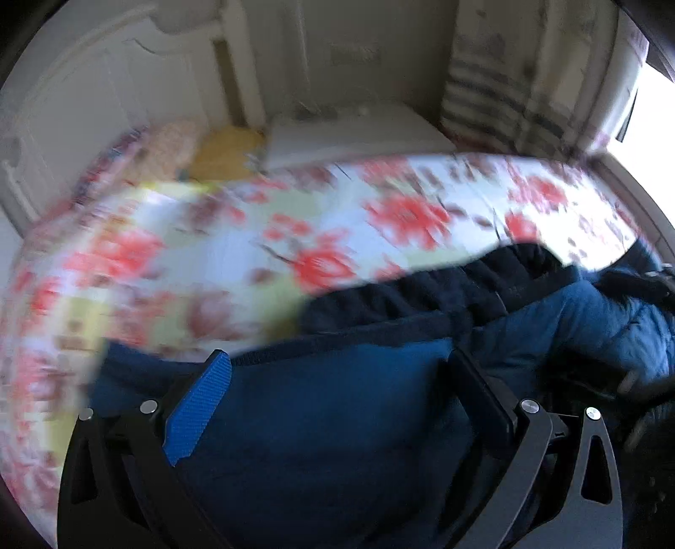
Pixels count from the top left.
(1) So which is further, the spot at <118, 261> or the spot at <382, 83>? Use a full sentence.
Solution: Seen from the camera, of the spot at <118, 261> and the spot at <382, 83> the further one is the spot at <382, 83>.
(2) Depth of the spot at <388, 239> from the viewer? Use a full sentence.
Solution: The spot at <388, 239> sits 21.2 cm from the camera.
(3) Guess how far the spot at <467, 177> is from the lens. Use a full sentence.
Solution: The spot at <467, 177> lies at roughly 26.3 cm from the camera.
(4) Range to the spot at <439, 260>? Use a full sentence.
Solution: The spot at <439, 260> appears at a camera distance of 19.6 cm.
